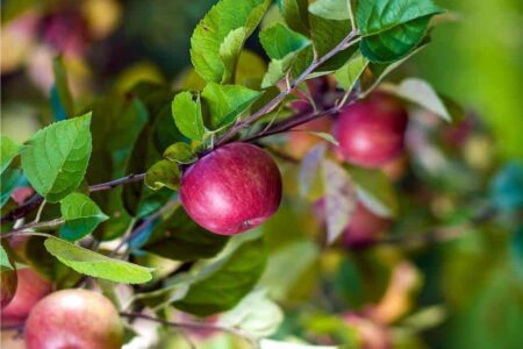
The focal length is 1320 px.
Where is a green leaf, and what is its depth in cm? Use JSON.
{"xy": [97, 263], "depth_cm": 82.5}
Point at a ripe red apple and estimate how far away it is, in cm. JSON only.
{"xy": [231, 189], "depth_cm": 86.7}
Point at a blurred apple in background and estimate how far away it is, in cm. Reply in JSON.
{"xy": [371, 130], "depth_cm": 112.9}
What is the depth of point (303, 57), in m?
0.871
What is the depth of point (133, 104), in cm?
105.6
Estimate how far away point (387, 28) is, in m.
0.835
